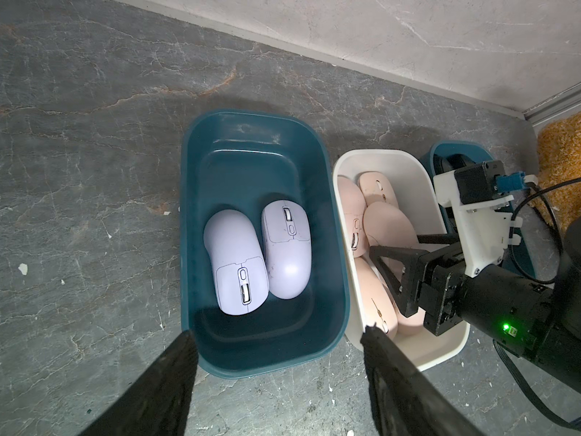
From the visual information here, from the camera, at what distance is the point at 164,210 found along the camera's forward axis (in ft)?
0.910

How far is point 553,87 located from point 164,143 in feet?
2.822

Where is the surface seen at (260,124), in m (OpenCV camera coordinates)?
(-0.037, -0.107, 0.290)

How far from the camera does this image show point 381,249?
28.7 cm

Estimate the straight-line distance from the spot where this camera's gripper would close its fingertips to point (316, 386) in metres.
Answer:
0.244

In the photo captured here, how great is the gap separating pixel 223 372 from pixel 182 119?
0.276 meters

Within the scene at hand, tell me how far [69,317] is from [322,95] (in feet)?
1.390

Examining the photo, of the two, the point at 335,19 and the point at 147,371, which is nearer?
the point at 147,371

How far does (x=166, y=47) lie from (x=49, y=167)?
20.6 centimetres

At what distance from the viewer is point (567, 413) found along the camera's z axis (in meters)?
0.438

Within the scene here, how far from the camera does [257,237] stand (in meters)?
0.306

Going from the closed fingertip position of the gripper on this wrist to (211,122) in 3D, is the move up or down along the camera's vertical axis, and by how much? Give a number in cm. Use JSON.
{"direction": "up", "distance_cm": 14.6}

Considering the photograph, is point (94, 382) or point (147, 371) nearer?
point (147, 371)

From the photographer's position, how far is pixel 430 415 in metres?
0.059

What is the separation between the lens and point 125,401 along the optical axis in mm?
64

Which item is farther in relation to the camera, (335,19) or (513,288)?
(335,19)

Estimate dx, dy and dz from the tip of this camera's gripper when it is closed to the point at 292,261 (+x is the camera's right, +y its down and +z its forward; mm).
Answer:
(6, -1, 182)

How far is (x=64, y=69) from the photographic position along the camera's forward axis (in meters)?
0.271

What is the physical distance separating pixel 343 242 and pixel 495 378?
1.147ft

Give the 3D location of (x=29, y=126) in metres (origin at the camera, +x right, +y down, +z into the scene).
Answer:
(-0.280, -0.091, 0.247)

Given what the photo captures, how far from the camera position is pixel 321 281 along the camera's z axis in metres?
0.298

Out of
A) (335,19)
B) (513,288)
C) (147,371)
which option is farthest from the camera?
(335,19)

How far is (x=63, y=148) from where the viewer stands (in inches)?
9.99

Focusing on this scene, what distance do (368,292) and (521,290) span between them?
0.146 m

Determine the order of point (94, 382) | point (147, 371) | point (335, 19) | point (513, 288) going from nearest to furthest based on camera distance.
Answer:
point (147, 371) < point (513, 288) < point (94, 382) < point (335, 19)

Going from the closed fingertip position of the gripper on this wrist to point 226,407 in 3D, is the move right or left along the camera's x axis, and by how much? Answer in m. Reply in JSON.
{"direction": "left", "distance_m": 0.063}

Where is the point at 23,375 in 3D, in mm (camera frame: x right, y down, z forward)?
(-231, 128, 208)
